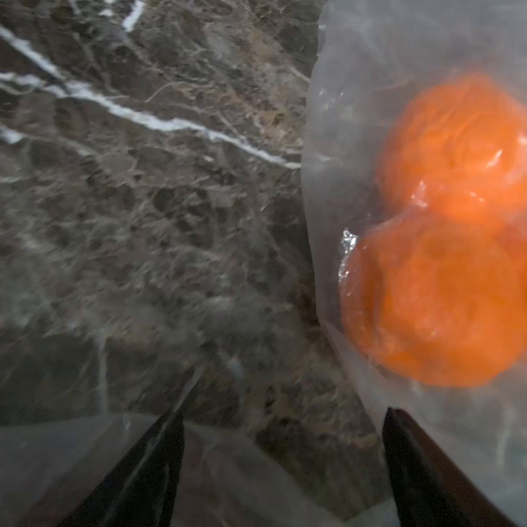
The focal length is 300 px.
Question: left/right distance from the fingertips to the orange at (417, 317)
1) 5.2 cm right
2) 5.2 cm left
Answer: 1

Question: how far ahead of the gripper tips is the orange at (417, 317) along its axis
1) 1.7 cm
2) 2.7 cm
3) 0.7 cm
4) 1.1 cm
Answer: 2

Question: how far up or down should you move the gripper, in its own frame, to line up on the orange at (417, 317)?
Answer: 1.9 cm up

